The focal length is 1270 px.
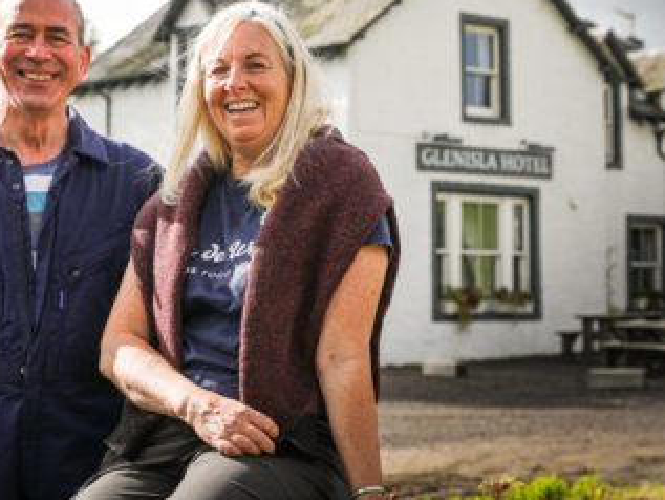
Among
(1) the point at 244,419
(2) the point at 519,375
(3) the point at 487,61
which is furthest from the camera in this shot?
(3) the point at 487,61

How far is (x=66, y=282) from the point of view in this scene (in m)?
3.36

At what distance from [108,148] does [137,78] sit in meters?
19.5

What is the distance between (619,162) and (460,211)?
5.86 meters

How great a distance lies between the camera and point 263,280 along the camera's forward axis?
8.98 feet

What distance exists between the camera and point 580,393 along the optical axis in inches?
605

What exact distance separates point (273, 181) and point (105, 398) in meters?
0.88

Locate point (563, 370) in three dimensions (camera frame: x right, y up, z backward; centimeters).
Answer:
(346, -181, -1889)

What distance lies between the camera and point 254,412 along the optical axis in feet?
8.72

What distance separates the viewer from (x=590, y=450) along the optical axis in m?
10.2

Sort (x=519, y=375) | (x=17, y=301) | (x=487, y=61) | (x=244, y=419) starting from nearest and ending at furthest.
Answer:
(x=244, y=419)
(x=17, y=301)
(x=519, y=375)
(x=487, y=61)

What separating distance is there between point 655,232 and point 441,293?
7909 millimetres

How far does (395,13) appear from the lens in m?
20.2

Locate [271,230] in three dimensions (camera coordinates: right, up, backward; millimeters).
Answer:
(-132, 44, -2781)

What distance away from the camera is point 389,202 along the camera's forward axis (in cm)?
288

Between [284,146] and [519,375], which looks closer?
[284,146]

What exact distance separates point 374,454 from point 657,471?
674 cm

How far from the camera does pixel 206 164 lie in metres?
3.03

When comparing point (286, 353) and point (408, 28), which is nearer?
point (286, 353)

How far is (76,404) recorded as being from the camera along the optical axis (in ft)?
10.9

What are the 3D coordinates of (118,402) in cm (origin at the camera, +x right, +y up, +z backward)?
(-56, -40, -338)

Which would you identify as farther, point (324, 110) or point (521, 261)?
point (521, 261)

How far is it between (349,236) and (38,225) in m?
1.04
